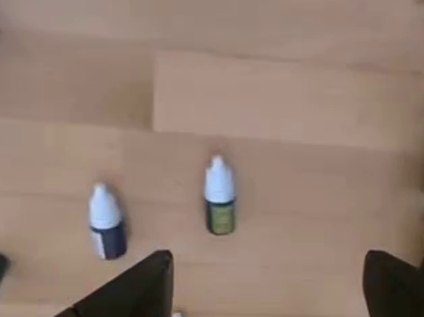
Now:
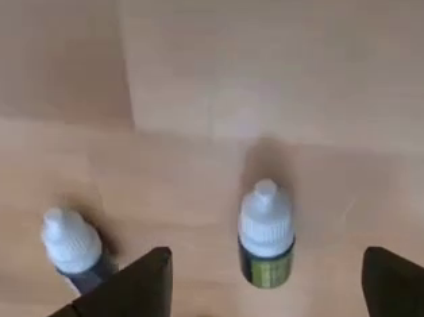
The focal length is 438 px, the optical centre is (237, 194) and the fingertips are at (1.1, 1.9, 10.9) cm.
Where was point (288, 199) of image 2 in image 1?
[230, 169]
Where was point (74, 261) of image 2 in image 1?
[106, 219]
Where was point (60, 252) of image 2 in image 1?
[98, 211]
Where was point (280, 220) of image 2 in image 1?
[226, 176]
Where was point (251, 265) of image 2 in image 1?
[211, 213]
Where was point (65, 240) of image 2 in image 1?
[103, 202]
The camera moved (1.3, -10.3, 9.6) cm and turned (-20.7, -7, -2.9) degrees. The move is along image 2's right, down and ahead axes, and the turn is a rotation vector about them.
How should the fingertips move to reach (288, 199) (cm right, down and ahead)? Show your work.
Match in image 1: (230, 169)
Lens distortion: small
Without the rotation = (230, 169) rotated by (20.7, 7, 2.9) degrees = (292, 0)
Shift in y = 0 - 199 = -199 px
Pixels from centre = 0 - 194 = -194 px
Depth = (focal length × move down - pixels from centre × move ahead) / shift = (438 × (-10.3) - (-194) × 9.6) / (-199) = (-4511.4 - (-1862.4)) / (-199) = -2649 / (-199) = 13.3 cm
Right of the camera = (x - centre x) × depth / focal length = (288 - 237) × 13.3 / 438 = 1.5 cm
Down from the camera = (y - centre y) × depth / focal length = (199 - 194) × 13.3 / 438 = 0.2 cm
Offset = (right, down, depth) - fingertips = (1.5, 0.2, 13.3) - (1.1, 1.9, 10.9) = (0.4, -1.7, 2.4) cm
Would the fingertips close on that exact spot? no
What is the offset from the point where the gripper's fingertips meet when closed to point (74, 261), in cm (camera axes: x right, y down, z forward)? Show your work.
Match in image 1: (106, 219)
Lens distortion: small
Without the rotation = (106, 219) rotated by (20.7, 7, 2.9) degrees = (161, 52)
Shift in y = 52 - 261 = -209 px
Pixels from centre = 52 - 194 = -142 px
Depth = (focal length × move down - pixels from centre × move ahead) / shift = (438 × (-10.3) - (-142) × 9.6) / (-209) = (-4511.4 - (-1363.2)) / (-209) = -3148.2 / (-209) = 15.1 cm
Right of the camera = (x - centre x) × depth / focal length = (74 - 237) × 15.1 / 438 = -5.6 cm
Down from the camera = (y - centre y) × depth / focal length = (261 - 194) × 15.1 / 438 = 2.3 cm
Offset = (right, down, depth) - fingertips = (-5.6, 2.3, 15.1) - (1.1, 1.9, 10.9) = (-6.7, 0.4, 4.2) cm
Would the fingertips close on that exact spot? no
